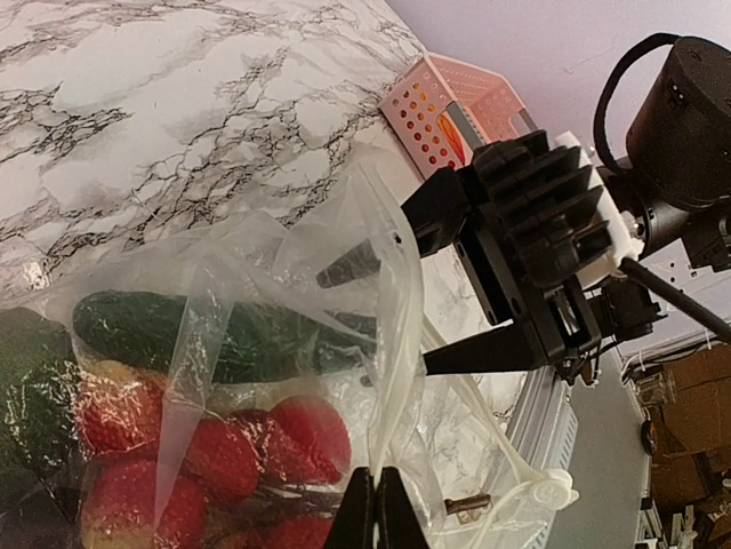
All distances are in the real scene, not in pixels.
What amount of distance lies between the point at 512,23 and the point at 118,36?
1.966 feet

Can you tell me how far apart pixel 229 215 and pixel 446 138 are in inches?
9.11

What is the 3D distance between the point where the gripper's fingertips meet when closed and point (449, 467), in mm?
207

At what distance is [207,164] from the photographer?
229mm

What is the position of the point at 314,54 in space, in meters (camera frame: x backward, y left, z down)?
(-0.359, 0.062, -0.242)

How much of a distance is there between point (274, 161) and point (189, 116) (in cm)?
7.2

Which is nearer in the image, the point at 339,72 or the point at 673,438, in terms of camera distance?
the point at 339,72

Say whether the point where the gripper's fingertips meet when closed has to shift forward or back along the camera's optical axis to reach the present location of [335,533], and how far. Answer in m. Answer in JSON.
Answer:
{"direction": "back", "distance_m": 0.030}

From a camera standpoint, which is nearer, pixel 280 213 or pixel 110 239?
pixel 110 239

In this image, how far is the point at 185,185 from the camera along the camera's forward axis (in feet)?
0.70

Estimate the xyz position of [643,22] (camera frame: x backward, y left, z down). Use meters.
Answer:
(-0.417, -0.437, -0.419)

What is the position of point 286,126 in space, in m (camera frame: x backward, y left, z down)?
(-0.290, 0.070, -0.126)

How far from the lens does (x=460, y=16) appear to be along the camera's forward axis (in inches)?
22.34

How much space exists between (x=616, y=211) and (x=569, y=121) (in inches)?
21.98

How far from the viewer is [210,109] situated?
0.24m

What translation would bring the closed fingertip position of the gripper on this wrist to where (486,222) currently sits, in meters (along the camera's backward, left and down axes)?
(-0.063, -0.047, -0.078)

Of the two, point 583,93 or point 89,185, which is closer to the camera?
point 89,185

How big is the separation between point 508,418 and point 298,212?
27.0 cm

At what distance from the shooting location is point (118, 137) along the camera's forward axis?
0.19m

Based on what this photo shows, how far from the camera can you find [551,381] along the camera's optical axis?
427 millimetres

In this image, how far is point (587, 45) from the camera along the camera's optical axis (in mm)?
488

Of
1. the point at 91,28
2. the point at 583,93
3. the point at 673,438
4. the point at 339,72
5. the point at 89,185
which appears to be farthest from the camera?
the point at 673,438

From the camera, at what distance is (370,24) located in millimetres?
487

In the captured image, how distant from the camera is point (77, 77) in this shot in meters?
0.18

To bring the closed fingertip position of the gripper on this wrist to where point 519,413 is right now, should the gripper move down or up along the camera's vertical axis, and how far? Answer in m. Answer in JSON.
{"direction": "down", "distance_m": 0.080}

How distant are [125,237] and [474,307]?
306mm

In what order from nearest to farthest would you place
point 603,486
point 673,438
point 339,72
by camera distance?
point 339,72 → point 603,486 → point 673,438
